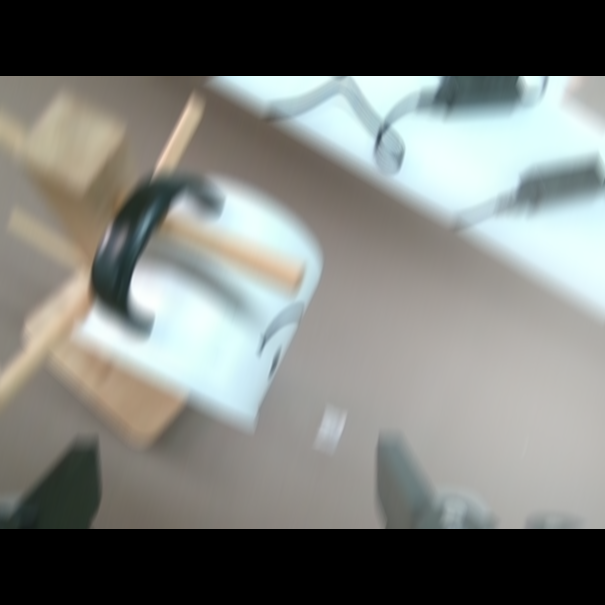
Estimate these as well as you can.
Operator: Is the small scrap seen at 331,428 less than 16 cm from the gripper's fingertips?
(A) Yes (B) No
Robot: B
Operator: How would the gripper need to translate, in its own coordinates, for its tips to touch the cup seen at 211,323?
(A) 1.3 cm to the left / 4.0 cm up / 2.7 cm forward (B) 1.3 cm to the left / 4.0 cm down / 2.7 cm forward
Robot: A
